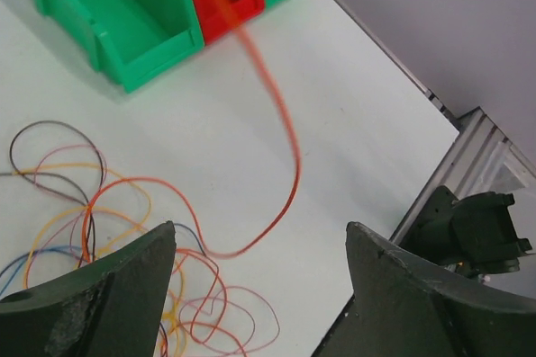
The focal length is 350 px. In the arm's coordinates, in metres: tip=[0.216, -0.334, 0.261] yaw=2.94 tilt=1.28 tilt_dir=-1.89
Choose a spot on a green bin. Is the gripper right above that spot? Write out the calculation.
Green bin: pixel (107, 17)
Where the gripper would land: (179, 291)
Gap right in the picture ~ -0.118 m
Gap up in the picture ~ 0.327 m
Picture right, in the arm's axes = (cos(yaw), sin(yaw)) = (cos(2.94), sin(2.94)) = (-0.980, 0.200)
Picture up, in the arm's axes = (-sin(yaw), cos(yaw)) = (-0.200, -0.980)
Move = gap right * picture right + gap up * picture up = -0.118 * (-0.980, 0.200) + 0.327 * (-0.200, -0.980) = (0.050, -0.344) m
Goal = tip + move = (0.216, -0.334) + (0.050, -0.344) = (0.266, -0.678) m
Distance to move = sqrt(0.050**2 + (-0.344)**2) = 0.348 m
Lined up (within 0.02 m)? 0.348 >= 0.02, so no
